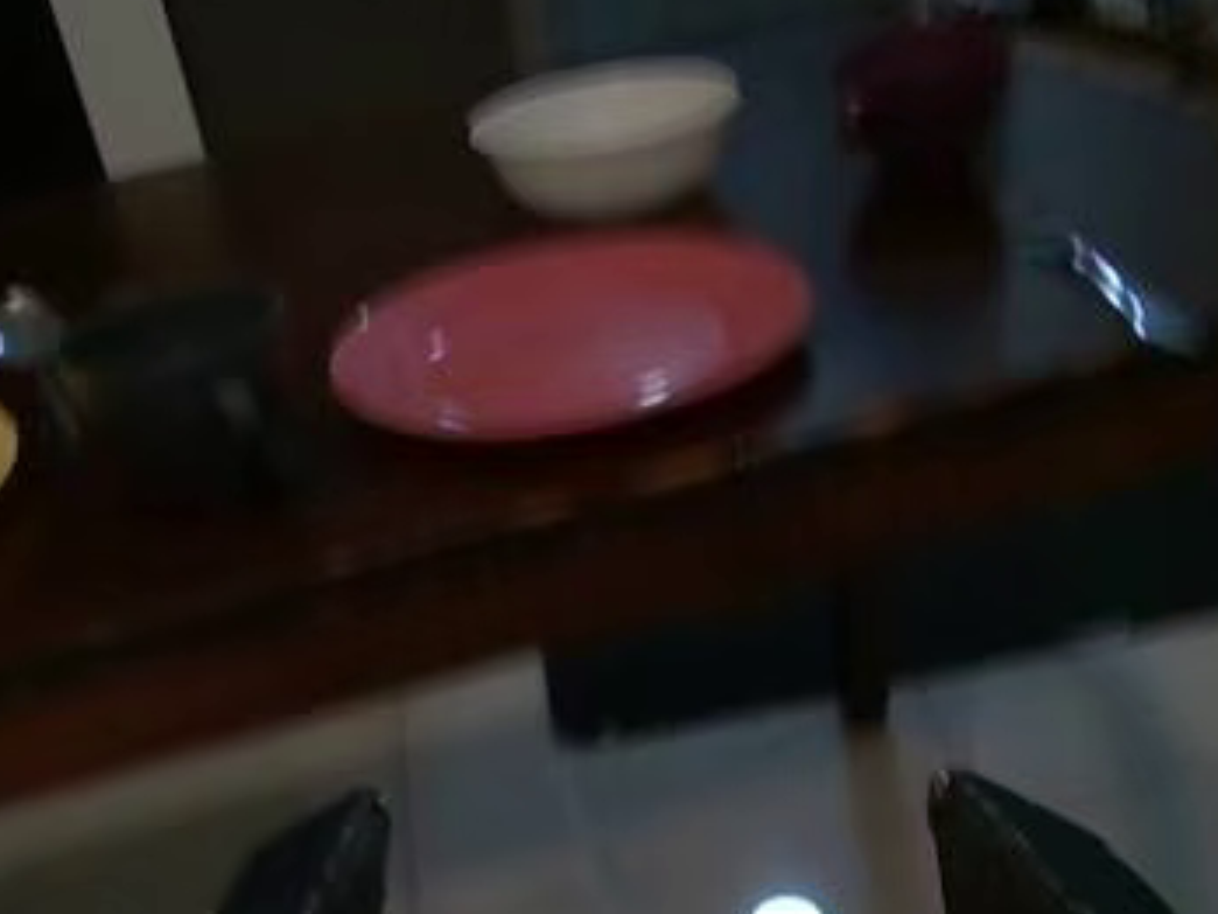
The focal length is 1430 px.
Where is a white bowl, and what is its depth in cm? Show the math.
Pixel: (579, 159)
Edges: (496, 164), (733, 116)
Size in the image = √((733 − 496)² + (164 − 116)²) = 242 px
Real size ≈ 12.7 cm
Distance from the camera = focal length × real size ÷ size in the image = 1430 × 12.7 ÷ 242 = 75.0 cm
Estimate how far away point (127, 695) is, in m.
0.49
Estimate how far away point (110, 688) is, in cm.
49.2
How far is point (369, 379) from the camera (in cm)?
59.5
